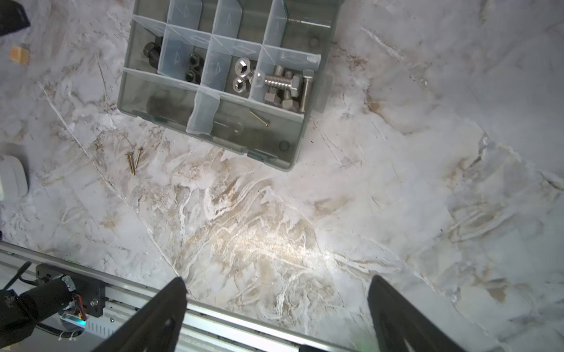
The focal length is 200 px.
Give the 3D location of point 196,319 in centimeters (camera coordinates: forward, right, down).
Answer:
(35.7, -14.7, 24.4)

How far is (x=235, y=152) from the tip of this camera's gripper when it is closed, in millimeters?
199

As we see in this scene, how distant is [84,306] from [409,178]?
2.157 feet

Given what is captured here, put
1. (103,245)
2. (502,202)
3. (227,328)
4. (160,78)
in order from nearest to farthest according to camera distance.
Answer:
(502,202), (160,78), (227,328), (103,245)

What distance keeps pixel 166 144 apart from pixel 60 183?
0.293m

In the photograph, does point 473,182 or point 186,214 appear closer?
point 473,182

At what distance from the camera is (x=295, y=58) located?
247mm

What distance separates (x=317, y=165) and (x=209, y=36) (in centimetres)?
21.9

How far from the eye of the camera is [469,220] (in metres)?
0.244

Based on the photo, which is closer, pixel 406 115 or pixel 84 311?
pixel 406 115

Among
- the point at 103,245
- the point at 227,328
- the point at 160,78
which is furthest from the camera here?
the point at 103,245

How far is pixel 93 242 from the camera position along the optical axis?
1.363 ft

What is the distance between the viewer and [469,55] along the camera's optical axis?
23.5cm

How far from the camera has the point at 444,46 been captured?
0.240 m

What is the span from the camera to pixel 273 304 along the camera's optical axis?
31.8 cm

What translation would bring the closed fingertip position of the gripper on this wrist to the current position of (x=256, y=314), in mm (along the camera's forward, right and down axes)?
(233, -35, 166)

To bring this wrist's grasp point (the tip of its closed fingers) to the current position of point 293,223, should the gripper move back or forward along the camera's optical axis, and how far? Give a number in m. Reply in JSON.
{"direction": "forward", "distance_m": 0.208}

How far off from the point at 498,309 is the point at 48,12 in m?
0.895

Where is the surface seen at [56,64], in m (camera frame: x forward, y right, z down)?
(0.412, -0.462, -0.217)

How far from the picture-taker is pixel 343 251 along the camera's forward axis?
0.285 meters

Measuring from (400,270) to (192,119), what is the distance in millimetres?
342

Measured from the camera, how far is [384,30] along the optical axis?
0.840 feet

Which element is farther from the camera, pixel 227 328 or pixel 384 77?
pixel 227 328

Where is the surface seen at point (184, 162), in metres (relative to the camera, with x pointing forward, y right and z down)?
(0.346, -0.164, -0.020)

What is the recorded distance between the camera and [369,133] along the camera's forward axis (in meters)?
0.268

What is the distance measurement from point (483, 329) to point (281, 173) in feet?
1.036

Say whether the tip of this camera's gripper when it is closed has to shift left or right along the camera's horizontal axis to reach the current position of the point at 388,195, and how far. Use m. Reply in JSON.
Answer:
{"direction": "right", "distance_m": 0.149}
